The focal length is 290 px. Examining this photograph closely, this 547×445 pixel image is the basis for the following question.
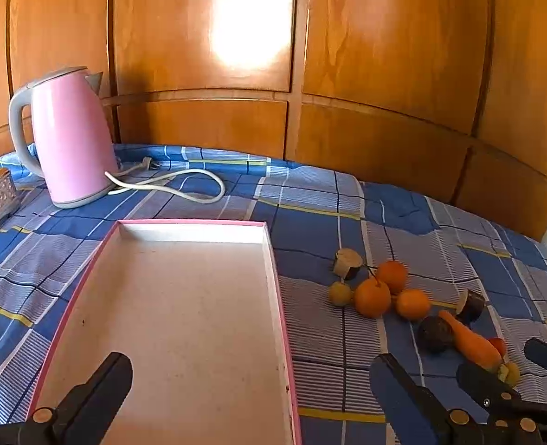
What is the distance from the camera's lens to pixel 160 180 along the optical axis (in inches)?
19.73

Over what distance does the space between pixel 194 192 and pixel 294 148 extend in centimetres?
22.6

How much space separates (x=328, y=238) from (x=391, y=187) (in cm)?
23.4

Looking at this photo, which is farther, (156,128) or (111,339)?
(156,128)

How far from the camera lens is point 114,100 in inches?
20.65

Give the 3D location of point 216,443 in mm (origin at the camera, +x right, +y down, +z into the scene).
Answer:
(-37, 149, 148)

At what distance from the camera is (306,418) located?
0.570 ft

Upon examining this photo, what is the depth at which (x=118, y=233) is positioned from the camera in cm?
31.3

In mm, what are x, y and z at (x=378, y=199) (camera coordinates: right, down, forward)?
(186, -45, 482)

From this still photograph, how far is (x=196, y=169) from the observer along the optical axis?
1.857ft

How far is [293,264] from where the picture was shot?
0.335 m

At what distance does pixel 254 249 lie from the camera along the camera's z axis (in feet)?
1.106

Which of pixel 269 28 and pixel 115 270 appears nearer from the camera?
pixel 115 270

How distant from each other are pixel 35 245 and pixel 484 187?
880 mm

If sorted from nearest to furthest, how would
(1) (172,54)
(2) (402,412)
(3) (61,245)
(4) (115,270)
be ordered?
(2) (402,412) < (4) (115,270) < (3) (61,245) < (1) (172,54)

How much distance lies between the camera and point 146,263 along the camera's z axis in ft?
0.978

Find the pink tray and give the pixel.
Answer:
(285, 317)

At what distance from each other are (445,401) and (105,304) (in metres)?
0.342
